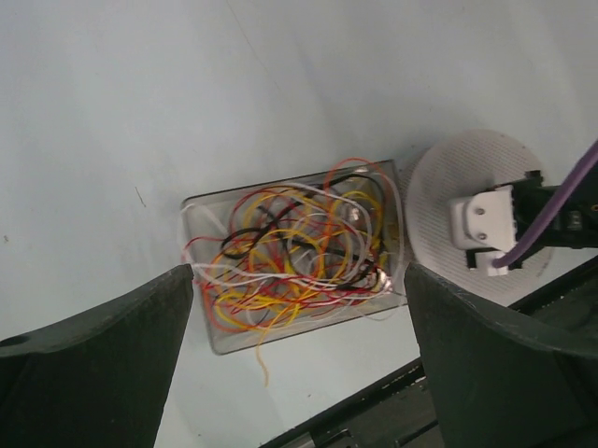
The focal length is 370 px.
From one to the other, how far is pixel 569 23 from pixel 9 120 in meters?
0.742

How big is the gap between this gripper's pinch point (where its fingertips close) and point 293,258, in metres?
0.272

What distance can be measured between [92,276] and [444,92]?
1.596 ft

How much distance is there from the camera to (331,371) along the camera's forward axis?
1.431ft

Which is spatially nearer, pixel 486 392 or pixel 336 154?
pixel 486 392

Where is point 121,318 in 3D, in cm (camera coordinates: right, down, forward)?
(-4.5, 2.3, 9.0)

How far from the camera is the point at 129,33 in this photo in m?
0.412

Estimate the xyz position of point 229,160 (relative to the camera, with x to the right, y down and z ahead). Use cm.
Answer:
(-8.5, -7.8, 42.6)

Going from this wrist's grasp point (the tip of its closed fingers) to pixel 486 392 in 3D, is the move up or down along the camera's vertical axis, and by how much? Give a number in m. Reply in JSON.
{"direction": "down", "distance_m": 0.021}

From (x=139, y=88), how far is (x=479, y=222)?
1.247 ft

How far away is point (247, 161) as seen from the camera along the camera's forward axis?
43.0 cm

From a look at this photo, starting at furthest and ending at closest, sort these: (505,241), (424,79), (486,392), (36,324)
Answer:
(424,79)
(36,324)
(505,241)
(486,392)

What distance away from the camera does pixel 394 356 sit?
45.3 cm

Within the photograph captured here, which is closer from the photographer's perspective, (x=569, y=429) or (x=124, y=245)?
(x=569, y=429)

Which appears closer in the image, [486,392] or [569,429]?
[569,429]

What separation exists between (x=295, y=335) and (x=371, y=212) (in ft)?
0.574

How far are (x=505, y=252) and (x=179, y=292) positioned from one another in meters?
0.260

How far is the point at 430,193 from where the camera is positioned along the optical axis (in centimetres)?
40.3

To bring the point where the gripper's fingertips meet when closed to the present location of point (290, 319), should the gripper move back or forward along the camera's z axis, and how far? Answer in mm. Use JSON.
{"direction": "forward", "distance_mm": 266}

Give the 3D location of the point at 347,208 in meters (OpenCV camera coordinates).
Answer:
(0.055, -0.022, 0.448)

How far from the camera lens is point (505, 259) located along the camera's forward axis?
280 mm

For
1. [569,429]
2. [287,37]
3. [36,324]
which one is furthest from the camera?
[287,37]

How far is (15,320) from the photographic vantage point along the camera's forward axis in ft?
1.224

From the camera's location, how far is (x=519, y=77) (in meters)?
0.511

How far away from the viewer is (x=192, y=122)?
0.420 m

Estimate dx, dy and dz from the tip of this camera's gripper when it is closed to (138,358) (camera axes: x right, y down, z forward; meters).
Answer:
(-0.043, 0.019, -0.050)
